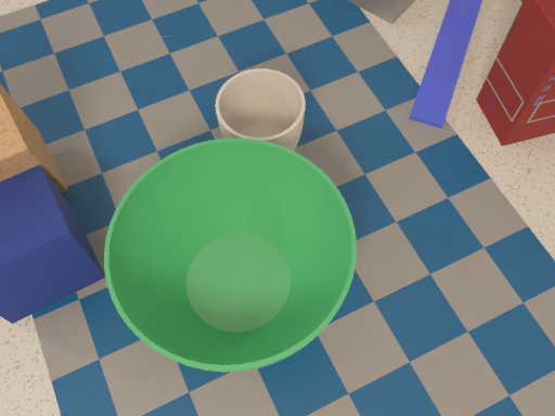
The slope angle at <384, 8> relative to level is 90°.
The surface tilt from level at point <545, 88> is 90°.
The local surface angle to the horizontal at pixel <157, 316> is 58°.
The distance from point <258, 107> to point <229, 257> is 113 millimetres.
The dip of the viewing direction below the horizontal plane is 62°.
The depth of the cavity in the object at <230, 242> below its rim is 59 millimetres.
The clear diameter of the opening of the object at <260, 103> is 53 millimetres.
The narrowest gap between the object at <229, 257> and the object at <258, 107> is 9 millimetres.
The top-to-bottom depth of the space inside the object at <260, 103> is 47 millimetres.
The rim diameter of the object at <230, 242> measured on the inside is 131 millimetres.
